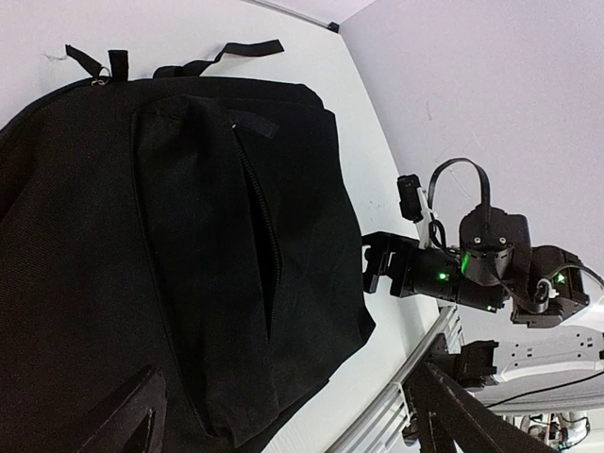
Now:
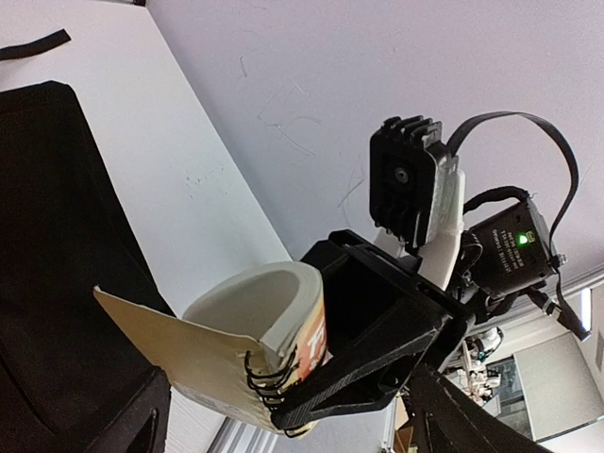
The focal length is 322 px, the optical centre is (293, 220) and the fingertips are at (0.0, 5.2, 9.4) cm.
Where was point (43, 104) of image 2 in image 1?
[304, 102]
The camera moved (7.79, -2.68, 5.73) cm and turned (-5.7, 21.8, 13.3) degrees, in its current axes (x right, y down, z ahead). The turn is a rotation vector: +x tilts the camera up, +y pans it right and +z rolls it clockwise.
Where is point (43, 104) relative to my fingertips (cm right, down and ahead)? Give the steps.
In image 1: (304, 102)
Lens distortion: too large to triangulate
Depth by eye: about 18.6 cm
Right of the camera: about -19.4 cm
Down from the camera: about -9.0 cm
From the fingertips = (right, down, depth) - fingertips = (-19.4, -9.0, 18.6) - (0.0, 5.2, 9.4) = (-19.4, -14.2, 9.2) cm
Would the fingertips close on that exact spot? no
